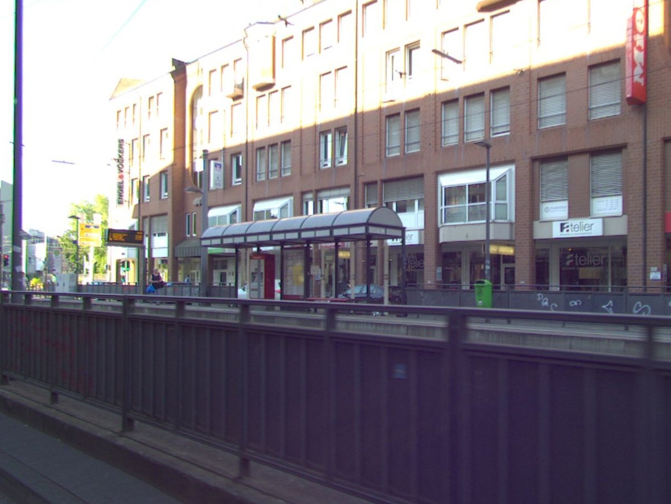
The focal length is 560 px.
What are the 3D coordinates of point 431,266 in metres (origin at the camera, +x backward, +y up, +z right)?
(-26.41, -0.66, 4.56)

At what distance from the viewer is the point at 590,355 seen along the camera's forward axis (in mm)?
9869

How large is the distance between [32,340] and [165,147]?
1685 inches

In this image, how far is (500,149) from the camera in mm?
23987

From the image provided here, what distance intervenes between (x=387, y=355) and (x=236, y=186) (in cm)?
2938

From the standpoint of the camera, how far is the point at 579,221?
2138 cm

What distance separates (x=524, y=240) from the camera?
2291cm

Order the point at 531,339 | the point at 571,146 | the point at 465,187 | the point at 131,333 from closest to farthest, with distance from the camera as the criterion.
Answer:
1. the point at 531,339
2. the point at 131,333
3. the point at 571,146
4. the point at 465,187

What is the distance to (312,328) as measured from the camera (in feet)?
50.7

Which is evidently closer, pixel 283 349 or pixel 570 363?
pixel 570 363

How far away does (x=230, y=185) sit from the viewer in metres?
38.6

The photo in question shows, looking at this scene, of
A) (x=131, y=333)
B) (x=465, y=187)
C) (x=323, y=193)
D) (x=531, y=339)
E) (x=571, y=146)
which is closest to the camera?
(x=531, y=339)

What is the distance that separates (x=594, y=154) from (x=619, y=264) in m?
5.13

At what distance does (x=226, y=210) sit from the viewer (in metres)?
38.4

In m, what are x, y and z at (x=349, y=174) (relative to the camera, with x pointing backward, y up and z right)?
(-30.53, 4.07, 0.78)

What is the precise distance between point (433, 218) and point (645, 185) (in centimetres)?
951

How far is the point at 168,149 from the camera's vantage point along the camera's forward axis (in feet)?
146

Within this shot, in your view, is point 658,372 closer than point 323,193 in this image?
Yes

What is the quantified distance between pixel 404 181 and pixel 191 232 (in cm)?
2142

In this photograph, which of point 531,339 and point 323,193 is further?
point 323,193

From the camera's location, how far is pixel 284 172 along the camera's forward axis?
115 feet

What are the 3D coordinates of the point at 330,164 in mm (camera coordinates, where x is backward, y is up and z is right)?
(-32286, 4858, -241)

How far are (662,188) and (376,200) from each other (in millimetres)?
14223
